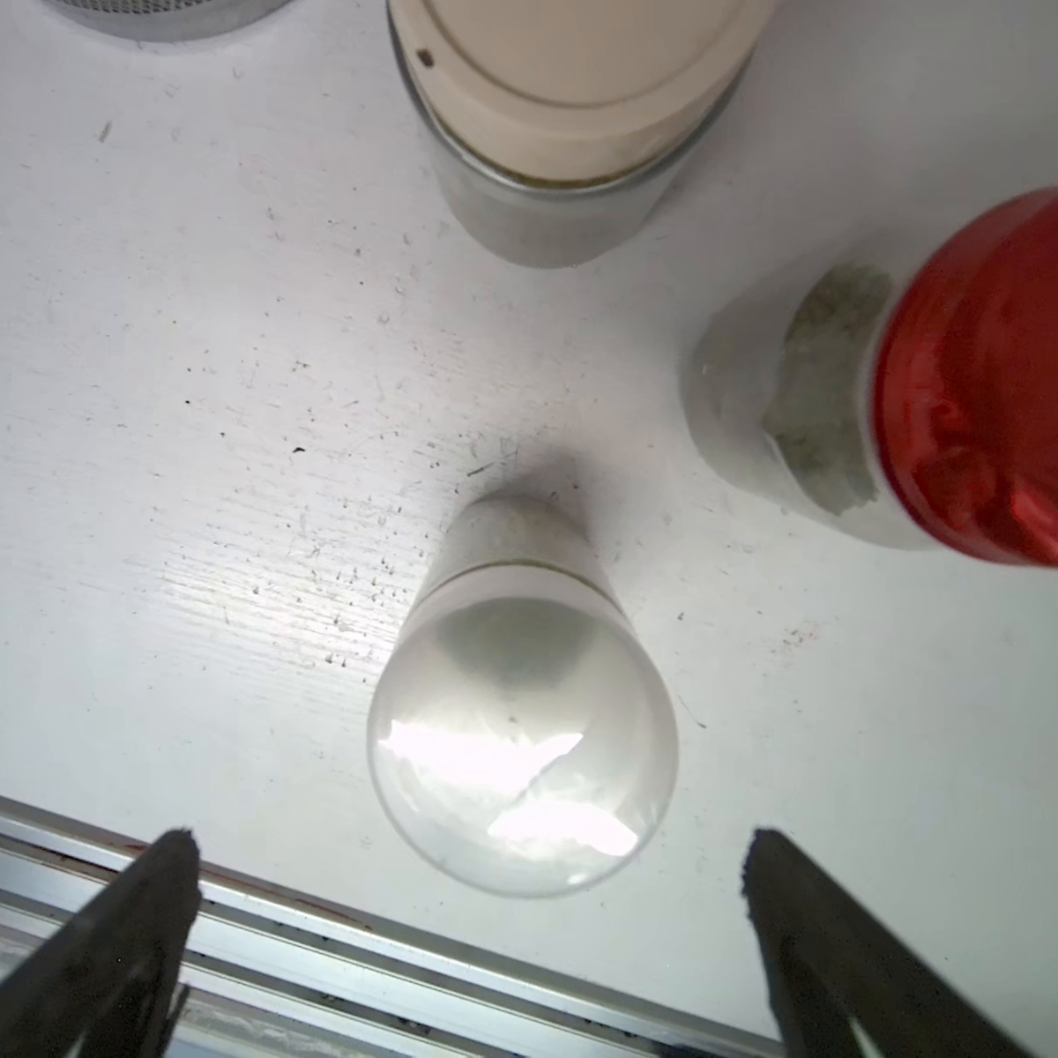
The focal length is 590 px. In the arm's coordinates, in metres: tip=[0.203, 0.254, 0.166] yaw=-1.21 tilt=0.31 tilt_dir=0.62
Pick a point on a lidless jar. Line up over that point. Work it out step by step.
Lidless jar: at (519, 733)
Going straight down, the gripper lands at: (480, 777)
Error right in the image ≈ 0.008 m
Error up in the image ≈ 0.009 m
Image right, in the arm's axes = (cos(yaw), sin(yaw)) = (cos(-1.21), sin(-1.21)) = (0.353, -0.936)
Image up, in the arm's axes = (-sin(yaw), cos(yaw)) = (0.936, 0.353)
Move = error right × image right + error up × image up = 0.008 × (0.353, -0.936) + 0.009 × (0.936, 0.353) = (0.011, -0.004) m
New position = tip + move = (0.203, 0.254) + (0.011, -0.004) = (0.214, 0.250) m
Distance to move = √(0.011² + (-0.004)²) = 0.012 m
Lined up already (within 0.02 m)? 0.012 < 0.02, so yes
